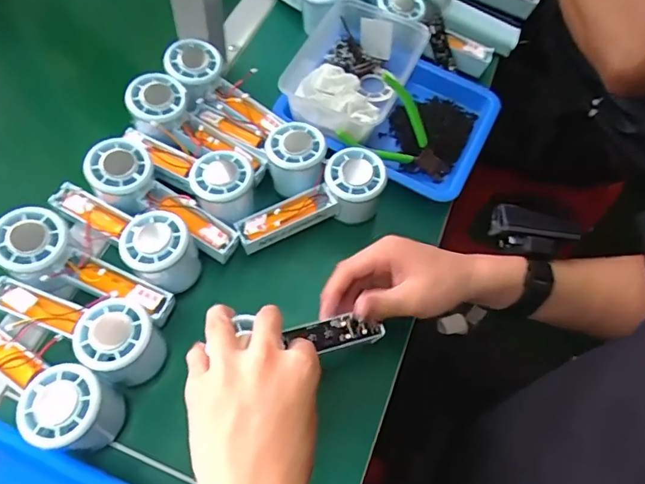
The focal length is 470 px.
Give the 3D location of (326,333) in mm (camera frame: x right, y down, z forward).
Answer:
(3, 75, 383)

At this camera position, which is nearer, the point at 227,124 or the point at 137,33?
the point at 227,124

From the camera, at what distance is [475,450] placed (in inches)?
15.41

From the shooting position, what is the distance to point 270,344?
0.28 metres

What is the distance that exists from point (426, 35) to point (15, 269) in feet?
1.60

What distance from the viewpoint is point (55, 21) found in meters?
1.12

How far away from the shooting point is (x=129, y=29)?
3.823 ft

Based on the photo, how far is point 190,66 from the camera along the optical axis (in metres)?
0.50

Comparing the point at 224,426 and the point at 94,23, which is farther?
the point at 94,23

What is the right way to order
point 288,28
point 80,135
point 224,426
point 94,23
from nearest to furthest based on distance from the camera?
point 224,426
point 288,28
point 80,135
point 94,23

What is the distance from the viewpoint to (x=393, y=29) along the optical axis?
55.4 cm

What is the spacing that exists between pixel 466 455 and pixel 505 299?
0.14 meters

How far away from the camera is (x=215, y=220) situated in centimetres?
43.4

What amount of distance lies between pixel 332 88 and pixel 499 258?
10.16 inches

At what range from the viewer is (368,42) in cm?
60.2

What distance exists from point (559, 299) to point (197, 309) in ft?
1.08

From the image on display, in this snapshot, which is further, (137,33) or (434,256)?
(137,33)

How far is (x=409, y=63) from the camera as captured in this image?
1.907 feet

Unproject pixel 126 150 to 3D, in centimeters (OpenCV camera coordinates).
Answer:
(-18.0, -8.4, 42.5)

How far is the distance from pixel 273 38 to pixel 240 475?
528 millimetres

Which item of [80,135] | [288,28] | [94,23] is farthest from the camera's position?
[94,23]

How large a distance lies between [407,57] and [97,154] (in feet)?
1.21

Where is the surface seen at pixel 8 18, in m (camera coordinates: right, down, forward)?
(-0.466, -0.330, 0.684)
